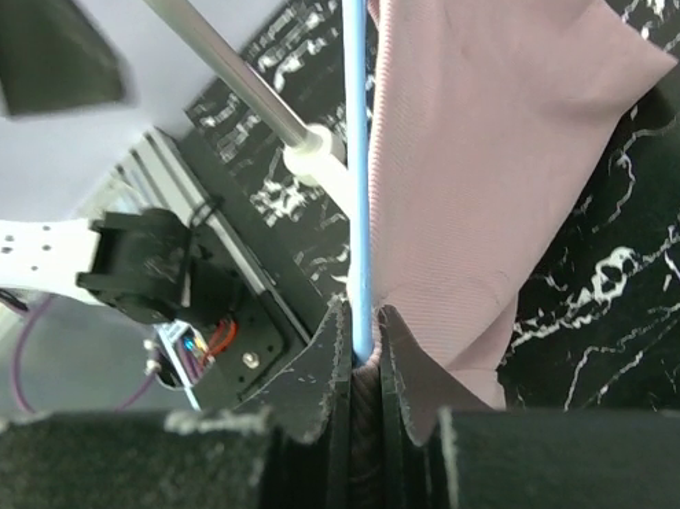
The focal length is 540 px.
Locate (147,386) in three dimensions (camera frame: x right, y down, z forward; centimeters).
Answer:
(-19.9, 13.7, 57.2)

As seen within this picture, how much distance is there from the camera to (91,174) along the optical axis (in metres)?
0.739

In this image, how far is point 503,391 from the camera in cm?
38.5

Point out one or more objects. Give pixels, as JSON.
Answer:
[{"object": "hanger wire", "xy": [360, 118]}]

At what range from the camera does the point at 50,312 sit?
713 millimetres

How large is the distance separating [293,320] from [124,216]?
0.565 feet

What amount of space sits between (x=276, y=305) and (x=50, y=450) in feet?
1.599

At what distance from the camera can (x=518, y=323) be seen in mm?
397

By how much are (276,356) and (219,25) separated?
43.9 cm

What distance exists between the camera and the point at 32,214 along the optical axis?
2.387ft

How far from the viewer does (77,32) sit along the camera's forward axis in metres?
0.159

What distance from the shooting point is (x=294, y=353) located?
0.490m

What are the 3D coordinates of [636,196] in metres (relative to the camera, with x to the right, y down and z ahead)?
(0.220, -0.043, 0.383)

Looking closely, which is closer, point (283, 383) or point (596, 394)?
point (283, 383)

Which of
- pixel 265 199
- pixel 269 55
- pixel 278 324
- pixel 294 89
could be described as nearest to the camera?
pixel 278 324

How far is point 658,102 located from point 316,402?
0.427 metres

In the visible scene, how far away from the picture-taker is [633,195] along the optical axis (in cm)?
38.4

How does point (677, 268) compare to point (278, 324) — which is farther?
point (278, 324)
